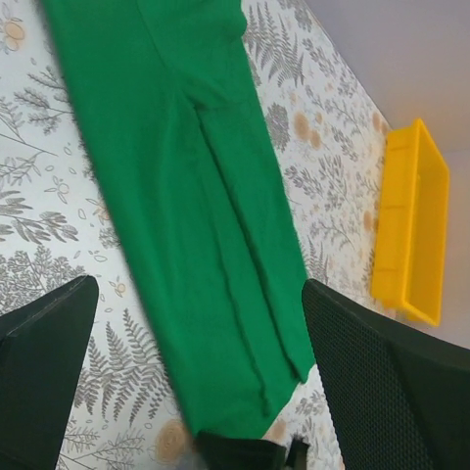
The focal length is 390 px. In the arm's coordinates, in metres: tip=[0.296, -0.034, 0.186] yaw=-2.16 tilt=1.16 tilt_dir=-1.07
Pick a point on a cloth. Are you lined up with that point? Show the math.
Cloth: at (156, 70)
Spot straight below the gripper: (21, 275)
Gap right in the image: about 0.103 m
Gap up in the image: about 0.181 m
Image right, in the arm's axes = (cos(yaw), sin(yaw)) = (cos(-2.16), sin(-2.16)) = (-0.556, -0.831)
Image up, in the arm's axes = (-sin(yaw), cos(yaw)) = (0.831, -0.556)
Move = gap right * image right + gap up * image up = 0.103 * (-0.556, -0.831) + 0.181 * (0.831, -0.556) = (0.093, -0.186) m
Goal = tip + move = (0.296, -0.034) + (0.093, -0.186) = (0.389, -0.220) m
Distance to move = sqrt(0.093^2 + (-0.186)^2) = 0.208 m
Lined up (within 0.02 m)? 0.208 >= 0.02, so no
